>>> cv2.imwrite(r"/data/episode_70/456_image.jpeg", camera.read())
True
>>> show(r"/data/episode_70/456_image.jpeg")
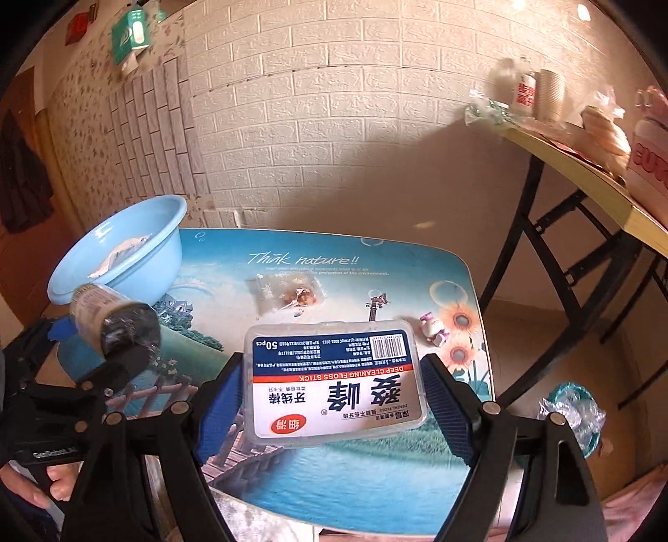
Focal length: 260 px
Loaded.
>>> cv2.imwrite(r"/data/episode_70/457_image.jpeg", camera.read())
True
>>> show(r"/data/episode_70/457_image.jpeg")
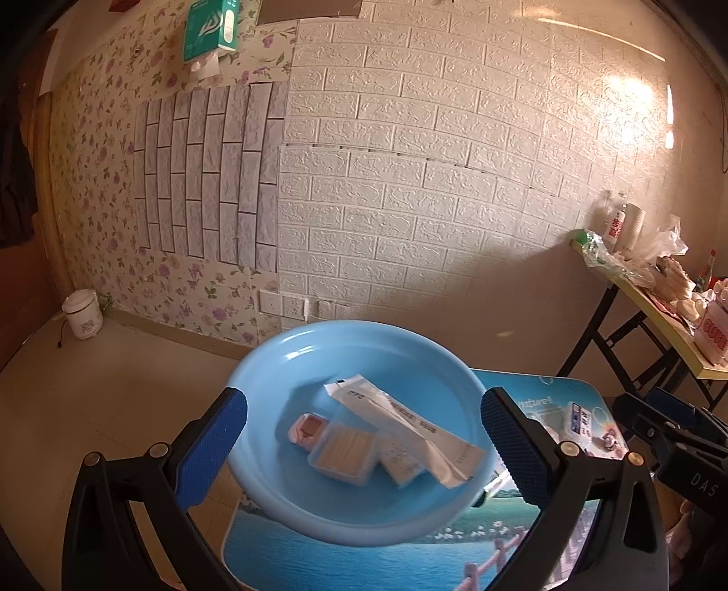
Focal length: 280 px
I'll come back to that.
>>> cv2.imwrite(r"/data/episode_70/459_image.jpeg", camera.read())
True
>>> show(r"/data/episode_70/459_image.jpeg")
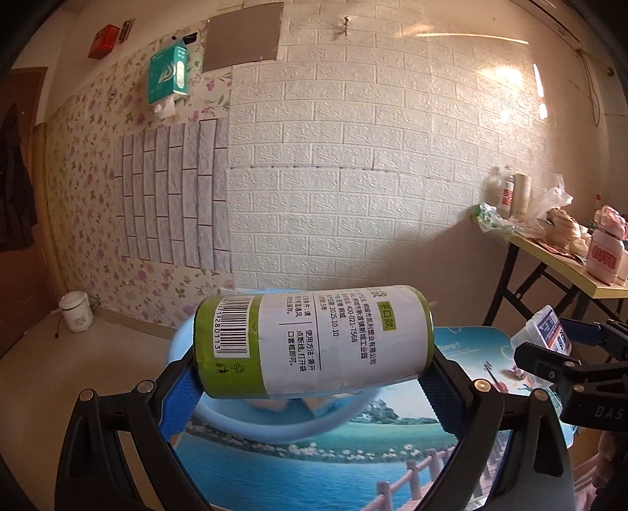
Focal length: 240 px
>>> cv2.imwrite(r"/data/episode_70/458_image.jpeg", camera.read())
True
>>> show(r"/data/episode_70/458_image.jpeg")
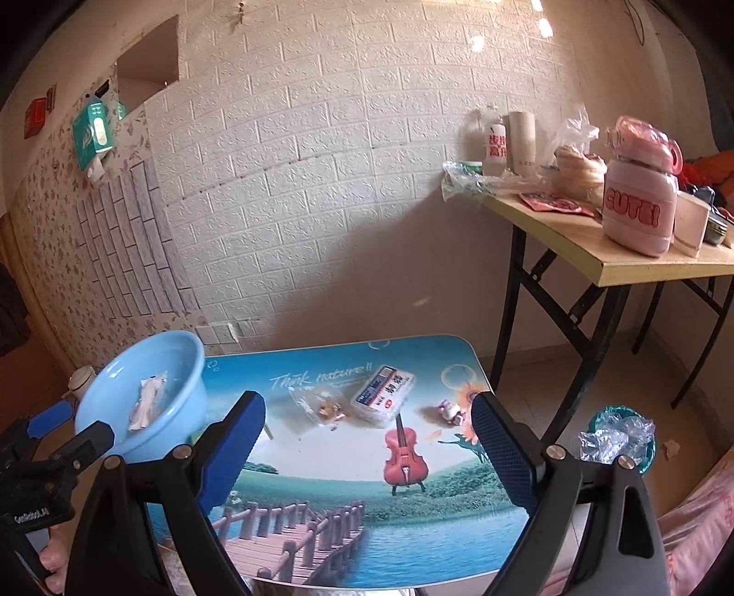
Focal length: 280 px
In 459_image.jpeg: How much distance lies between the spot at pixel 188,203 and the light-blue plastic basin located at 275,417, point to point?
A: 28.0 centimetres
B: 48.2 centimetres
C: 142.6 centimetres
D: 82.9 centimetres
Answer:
D: 82.9 centimetres
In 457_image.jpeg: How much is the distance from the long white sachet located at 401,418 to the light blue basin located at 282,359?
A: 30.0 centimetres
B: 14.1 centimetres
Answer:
B: 14.1 centimetres
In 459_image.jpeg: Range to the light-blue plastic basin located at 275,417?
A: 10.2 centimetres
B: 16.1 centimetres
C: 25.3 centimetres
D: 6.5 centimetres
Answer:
C: 25.3 centimetres
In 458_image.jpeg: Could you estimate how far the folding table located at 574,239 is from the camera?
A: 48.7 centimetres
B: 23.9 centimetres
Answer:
B: 23.9 centimetres
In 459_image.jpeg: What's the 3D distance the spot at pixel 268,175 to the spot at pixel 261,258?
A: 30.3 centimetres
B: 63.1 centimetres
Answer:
A: 30.3 centimetres
